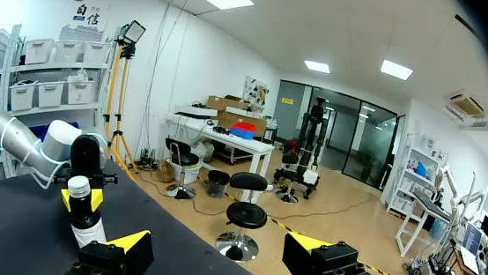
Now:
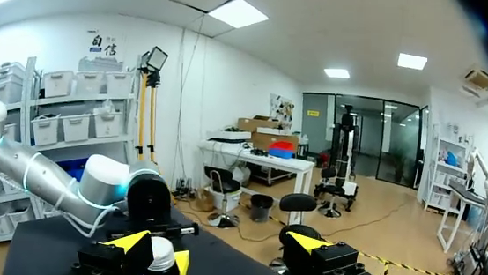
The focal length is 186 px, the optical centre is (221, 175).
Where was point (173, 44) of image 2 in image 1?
[156, 18]
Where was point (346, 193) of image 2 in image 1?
[305, 181]
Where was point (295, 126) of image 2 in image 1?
[267, 111]
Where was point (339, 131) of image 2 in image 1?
[307, 121]
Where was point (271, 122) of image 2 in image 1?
[242, 104]
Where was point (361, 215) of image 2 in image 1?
[319, 205]
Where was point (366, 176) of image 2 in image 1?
[332, 169]
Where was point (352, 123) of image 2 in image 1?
[322, 116]
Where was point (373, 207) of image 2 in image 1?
[333, 199]
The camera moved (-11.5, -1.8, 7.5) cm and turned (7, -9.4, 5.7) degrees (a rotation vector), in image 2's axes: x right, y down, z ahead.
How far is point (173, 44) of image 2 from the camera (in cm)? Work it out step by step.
Same point in image 1: (156, 18)
Lens distortion: too large to triangulate
Depth by eye ≈ 199.9 cm
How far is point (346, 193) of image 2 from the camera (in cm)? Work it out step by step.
Same point in image 1: (305, 181)
Lens distortion: too large to triangulate
Depth by eye ≈ 219.1 cm
